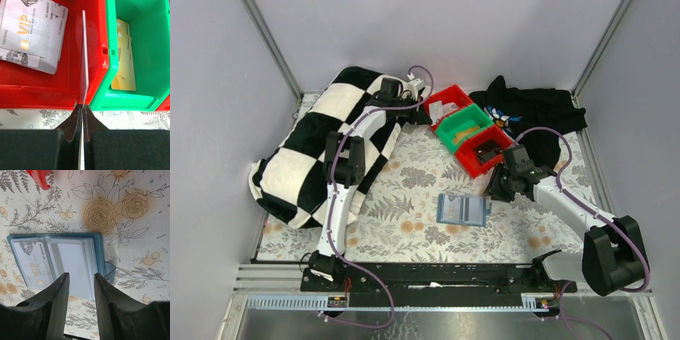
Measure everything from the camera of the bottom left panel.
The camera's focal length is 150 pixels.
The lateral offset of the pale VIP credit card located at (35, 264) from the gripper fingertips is 7.4 centimetres left.
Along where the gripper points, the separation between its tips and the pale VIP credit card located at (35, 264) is 6.5 centimetres.
